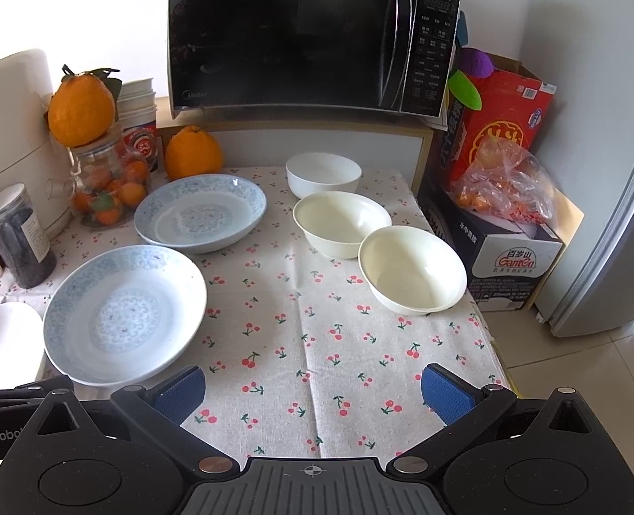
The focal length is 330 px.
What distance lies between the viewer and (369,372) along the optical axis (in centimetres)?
27.9

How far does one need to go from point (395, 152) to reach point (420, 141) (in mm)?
56

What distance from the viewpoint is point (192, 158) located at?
463 millimetres

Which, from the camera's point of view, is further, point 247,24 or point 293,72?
point 293,72

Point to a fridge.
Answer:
[625, 203]

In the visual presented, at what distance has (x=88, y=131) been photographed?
0.326 m

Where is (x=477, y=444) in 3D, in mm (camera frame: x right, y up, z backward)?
(37, -42, -61)

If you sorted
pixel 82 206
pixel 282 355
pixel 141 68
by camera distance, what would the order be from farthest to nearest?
pixel 141 68 > pixel 82 206 > pixel 282 355

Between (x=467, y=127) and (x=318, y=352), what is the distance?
24.39 inches

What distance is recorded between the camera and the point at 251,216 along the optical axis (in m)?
0.437

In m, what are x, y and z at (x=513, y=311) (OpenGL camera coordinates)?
(0.533, -0.134, -0.782)

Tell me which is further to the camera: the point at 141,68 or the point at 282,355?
the point at 141,68

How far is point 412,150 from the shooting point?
0.612 metres

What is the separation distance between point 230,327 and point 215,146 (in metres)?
0.312

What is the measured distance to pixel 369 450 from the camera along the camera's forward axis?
0.728 feet

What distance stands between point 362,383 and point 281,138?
0.451 m

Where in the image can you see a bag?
(505,185)

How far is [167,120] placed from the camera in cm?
53.6

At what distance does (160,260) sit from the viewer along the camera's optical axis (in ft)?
1.114
